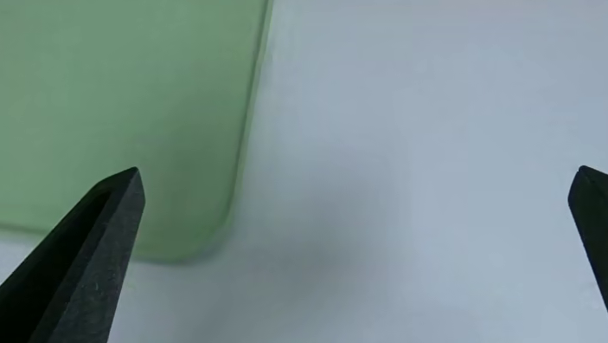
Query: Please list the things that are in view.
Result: The photograph shows a flat green object with a rounded corner, a pale surface, and two dark gripper fingers.
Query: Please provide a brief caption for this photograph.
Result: Gripper above a pale surface
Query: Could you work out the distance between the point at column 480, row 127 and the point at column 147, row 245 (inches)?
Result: Approximately 7.9 in.
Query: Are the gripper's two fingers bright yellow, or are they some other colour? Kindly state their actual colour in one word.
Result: Black
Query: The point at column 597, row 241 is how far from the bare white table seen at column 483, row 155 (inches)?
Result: Approximately 8.6 in.
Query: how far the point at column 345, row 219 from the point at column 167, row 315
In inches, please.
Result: Approximately 4.3 in.
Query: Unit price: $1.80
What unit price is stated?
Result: The stated unit price is $1.80.
